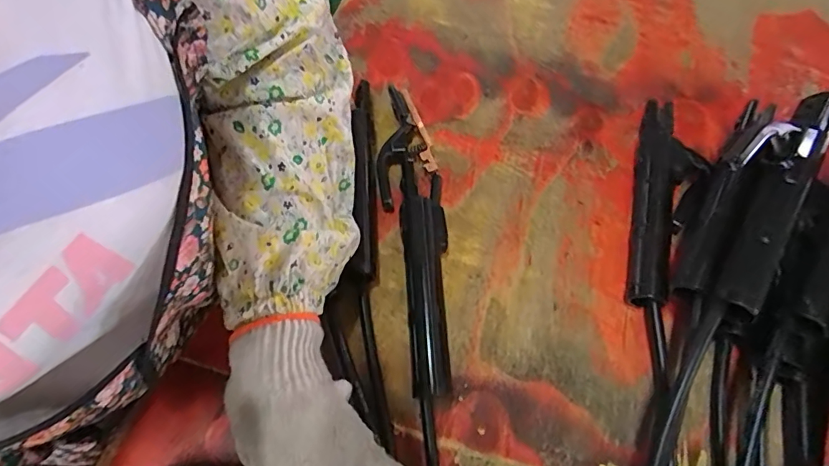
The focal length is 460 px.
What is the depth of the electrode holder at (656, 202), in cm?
39.1
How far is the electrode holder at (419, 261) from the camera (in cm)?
38.4
